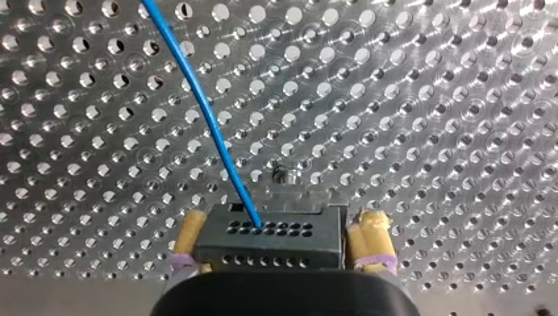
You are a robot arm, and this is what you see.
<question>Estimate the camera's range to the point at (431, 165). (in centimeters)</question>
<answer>25.7 centimeters</answer>
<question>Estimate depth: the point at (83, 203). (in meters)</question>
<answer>0.274 meters</answer>
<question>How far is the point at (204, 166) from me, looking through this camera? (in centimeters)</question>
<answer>25.9 centimeters</answer>
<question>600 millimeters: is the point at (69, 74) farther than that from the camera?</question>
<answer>No</answer>
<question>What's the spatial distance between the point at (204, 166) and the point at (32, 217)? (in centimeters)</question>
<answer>13.3 centimeters</answer>
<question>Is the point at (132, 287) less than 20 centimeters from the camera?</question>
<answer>No</answer>
